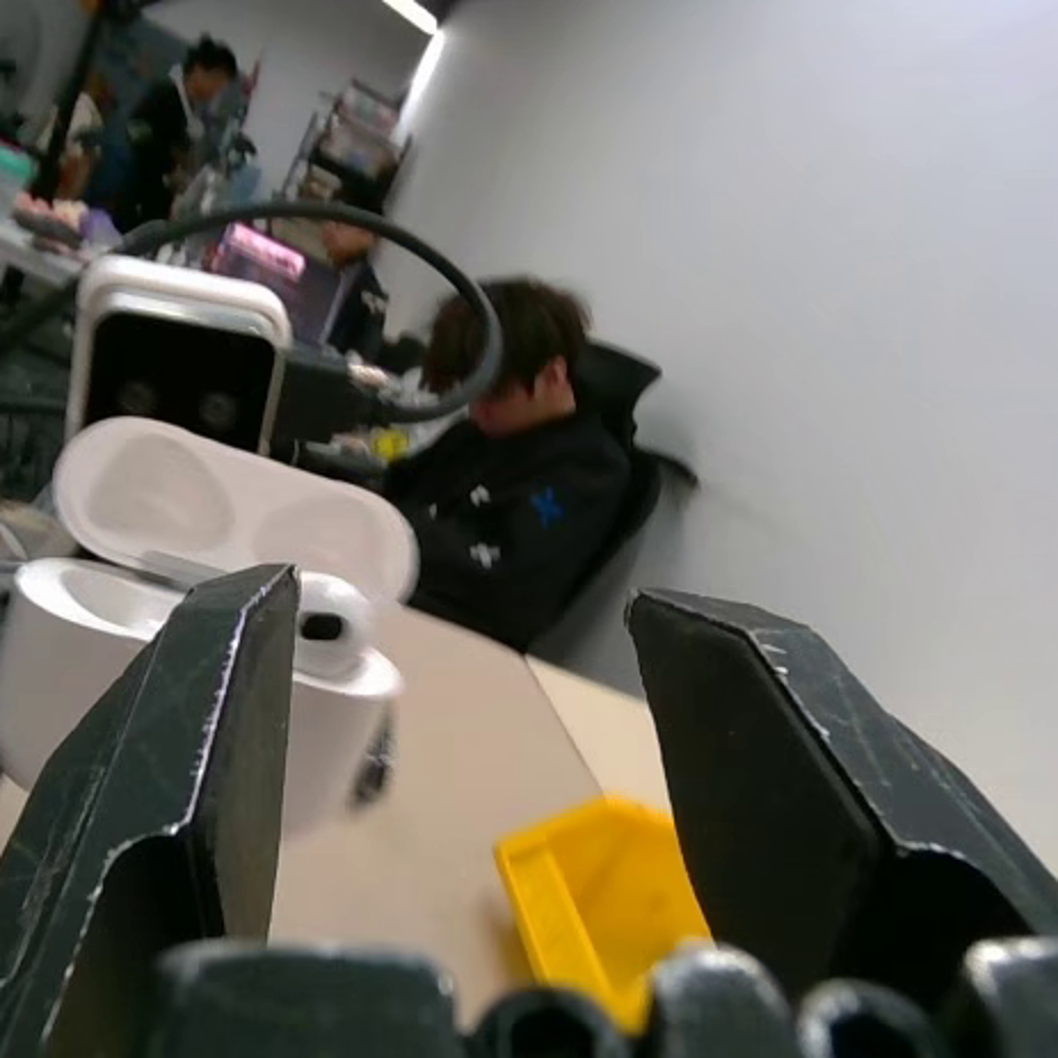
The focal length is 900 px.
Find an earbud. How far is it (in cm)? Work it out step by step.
Pixel: (334, 618)
Endpoints: (329, 676), (340, 579)
Apparent span = sqrt((340 - 329)^2 + (676 - 579)^2) = 98 px
True span ≈ 1.6 cm
Distance = focal length * true span / apparent span = 900 * 1.6 / 98 = 14.7 cm
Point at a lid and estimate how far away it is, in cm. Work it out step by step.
Pixel: (161, 501)
Endpoints: (57, 465), (412, 584)
Apparent span = sqrt((412 - 57)^2 + (584 - 465)^2) = 374 px
True span ≈ 7.4 cm
Distance = focal length * true span / apparent span = 900 * 7.4 / 374 = 17.8 cm
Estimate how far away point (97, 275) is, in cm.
19.3
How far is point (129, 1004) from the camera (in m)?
0.063
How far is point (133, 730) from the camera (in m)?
0.067
